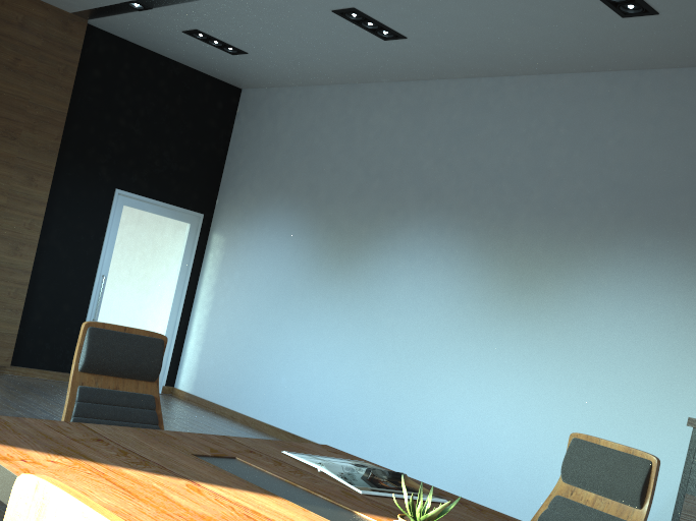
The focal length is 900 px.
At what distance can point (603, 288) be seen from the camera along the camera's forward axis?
23.0 feet

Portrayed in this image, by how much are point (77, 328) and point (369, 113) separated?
3.83 m

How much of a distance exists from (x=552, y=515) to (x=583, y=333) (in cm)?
367

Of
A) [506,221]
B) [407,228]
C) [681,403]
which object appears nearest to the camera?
[681,403]

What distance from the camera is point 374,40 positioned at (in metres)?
7.84

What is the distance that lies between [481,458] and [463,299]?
1.37m

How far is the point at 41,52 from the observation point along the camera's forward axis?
8.84 m

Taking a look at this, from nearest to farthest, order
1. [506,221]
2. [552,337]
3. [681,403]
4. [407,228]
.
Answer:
1. [681,403]
2. [552,337]
3. [506,221]
4. [407,228]

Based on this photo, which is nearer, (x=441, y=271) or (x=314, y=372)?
(x=441, y=271)

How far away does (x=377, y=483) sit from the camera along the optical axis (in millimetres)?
3142

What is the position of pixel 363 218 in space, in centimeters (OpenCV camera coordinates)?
(15, -41, 892)

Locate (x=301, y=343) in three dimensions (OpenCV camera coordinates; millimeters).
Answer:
(-478, 847, 9167)

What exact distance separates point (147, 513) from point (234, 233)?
8.28m

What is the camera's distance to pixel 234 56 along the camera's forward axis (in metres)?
9.33

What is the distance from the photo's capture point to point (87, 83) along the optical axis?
9326mm

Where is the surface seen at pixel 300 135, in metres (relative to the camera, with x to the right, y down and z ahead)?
(-0.52, -1.34, 9.82)

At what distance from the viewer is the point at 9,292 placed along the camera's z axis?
885cm

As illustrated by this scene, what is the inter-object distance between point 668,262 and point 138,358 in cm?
442

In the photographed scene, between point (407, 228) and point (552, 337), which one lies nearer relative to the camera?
point (552, 337)

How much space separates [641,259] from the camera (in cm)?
685

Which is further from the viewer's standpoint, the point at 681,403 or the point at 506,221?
the point at 506,221

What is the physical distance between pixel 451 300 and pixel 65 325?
4192 millimetres

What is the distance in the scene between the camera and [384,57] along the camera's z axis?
8273 millimetres
